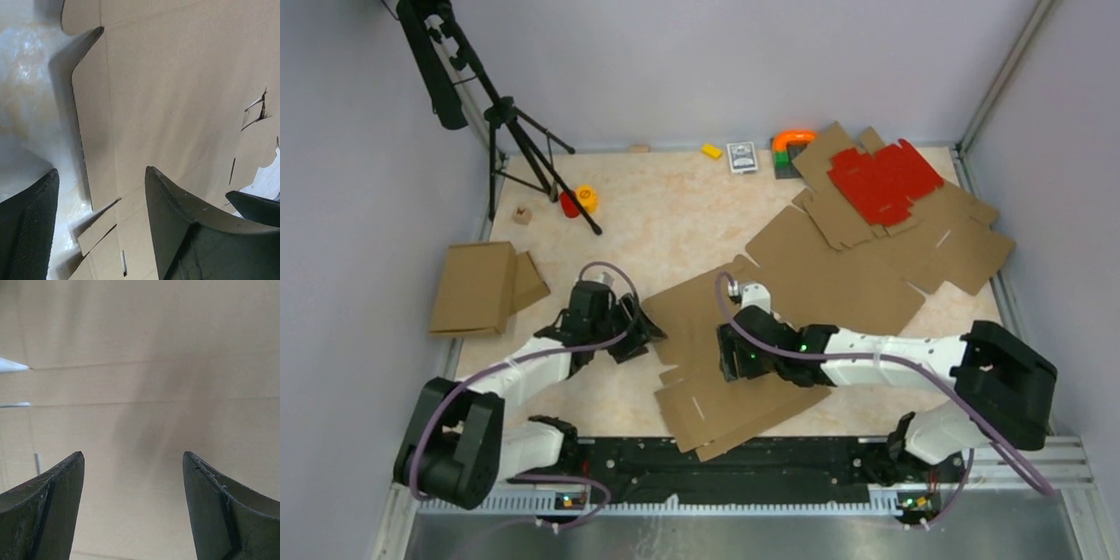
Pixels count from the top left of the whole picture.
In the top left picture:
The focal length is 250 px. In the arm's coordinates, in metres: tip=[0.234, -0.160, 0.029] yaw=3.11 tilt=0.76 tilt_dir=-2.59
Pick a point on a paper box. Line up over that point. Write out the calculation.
Paper box: pixel (178, 87)
Going straight down, the gripper lands at: (85, 159)
Offset right in the image ≈ 0.086 m
Offset up in the image ≈ 0.033 m
Image right, in the arm's axes = (cos(yaw), sin(yaw)) = (cos(3.11), sin(3.11)) = (-1.000, 0.032)
Image up, in the arm's axes = (-sin(yaw), cos(yaw)) = (-0.032, -1.000)
Move = offset right × image right + offset up × image up = 0.086 × (-1.000, 0.032) + 0.033 × (-0.032, -1.000) = (-0.087, -0.030) m
New position = tip + move = (0.234, -0.160) + (-0.087, -0.030) = (0.147, -0.190) m
Length of the move = √((-0.087)² + (-0.030)²) = 0.092 m
Lined up before the move (within 0.02 m)? 0.092 ≥ 0.02, so no
